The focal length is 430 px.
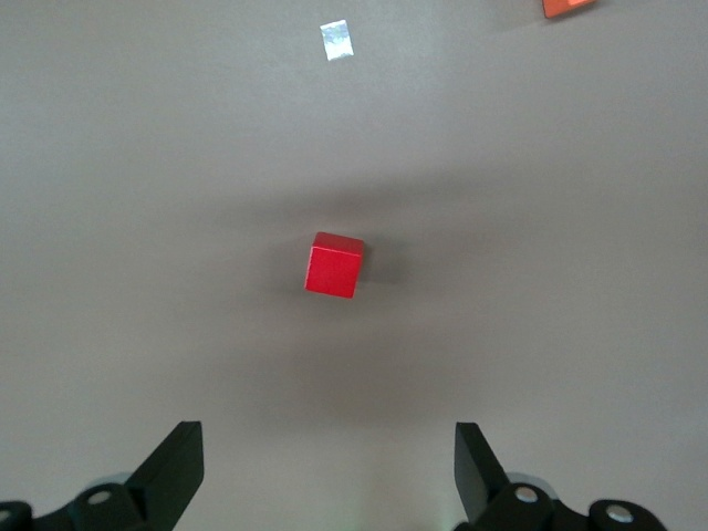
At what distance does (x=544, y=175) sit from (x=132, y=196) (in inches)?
16.62

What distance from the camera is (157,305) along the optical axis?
482 mm

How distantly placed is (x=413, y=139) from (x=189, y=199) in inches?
9.24

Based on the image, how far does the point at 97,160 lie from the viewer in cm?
42.6

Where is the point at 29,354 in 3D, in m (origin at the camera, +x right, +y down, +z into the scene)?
(-0.389, 0.100, 0.504)

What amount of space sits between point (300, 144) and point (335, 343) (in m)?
0.23

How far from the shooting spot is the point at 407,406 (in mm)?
531

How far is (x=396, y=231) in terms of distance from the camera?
17.85 inches

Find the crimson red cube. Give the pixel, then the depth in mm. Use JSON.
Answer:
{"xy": [335, 266], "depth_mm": 412}

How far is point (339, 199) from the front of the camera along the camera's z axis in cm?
44.1

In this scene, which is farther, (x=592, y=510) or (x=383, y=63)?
(x=383, y=63)

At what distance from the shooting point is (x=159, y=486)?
0.12m

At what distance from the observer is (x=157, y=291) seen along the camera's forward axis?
476 millimetres

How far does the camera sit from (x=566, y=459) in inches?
22.10

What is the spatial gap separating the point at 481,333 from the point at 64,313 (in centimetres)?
47.9

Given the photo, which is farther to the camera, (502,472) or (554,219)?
(554,219)

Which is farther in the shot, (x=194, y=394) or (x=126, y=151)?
(x=194, y=394)

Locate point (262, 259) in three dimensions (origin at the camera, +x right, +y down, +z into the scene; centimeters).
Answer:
(-10.2, -1.2, 46.3)

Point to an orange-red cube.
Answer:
[569,4]
